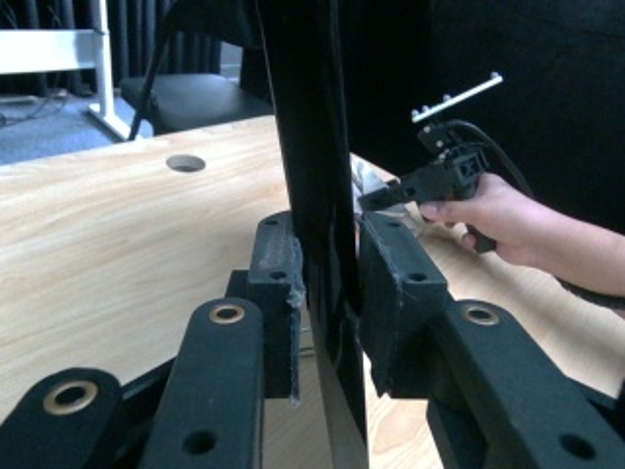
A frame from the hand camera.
Depth to the spot at pixel 104,112, please. Give it in millimeters. Digits only. -> 1838
Please estimate how far the spot at pixel 40,59 lies from the spot at pixel 491,57. Give it in millimeters. Digits only. -> 1634
Relative to the camera, is the spot at pixel 491,57 farther off than the spot at pixel 440,229? Yes or no? -> yes
Which of the spot at pixel 26,264 or the spot at pixel 40,59 is the shorter distance from the camera? -> spot at pixel 26,264
